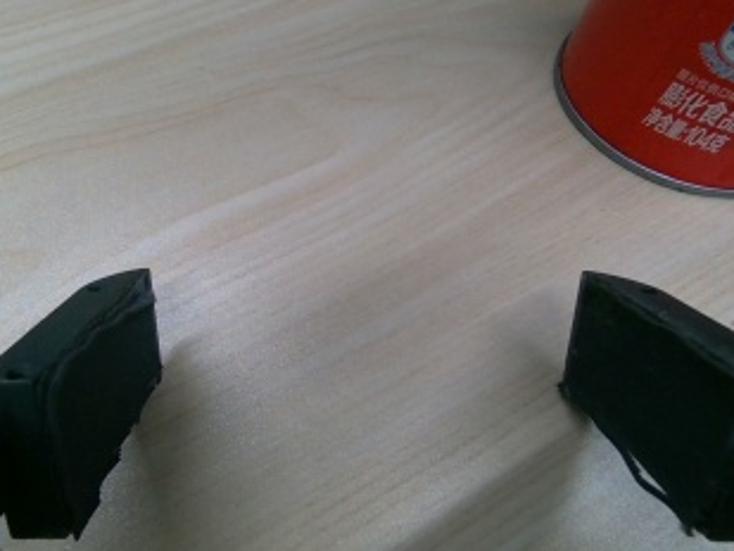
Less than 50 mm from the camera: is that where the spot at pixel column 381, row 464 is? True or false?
false

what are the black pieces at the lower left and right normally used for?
They're used to grip and hold objects.

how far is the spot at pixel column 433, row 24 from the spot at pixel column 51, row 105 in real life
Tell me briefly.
Best guess: 111 mm.

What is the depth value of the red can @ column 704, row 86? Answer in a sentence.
I'd estimate 109 mm.

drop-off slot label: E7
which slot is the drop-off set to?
Slot E7

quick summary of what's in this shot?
A red can with white Chinese text sits at the top right of a light wood-grain surface, with two black gripper fingers in the lower corners.

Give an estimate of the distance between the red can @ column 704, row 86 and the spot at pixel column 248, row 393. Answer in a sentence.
It comes to 110 mm.

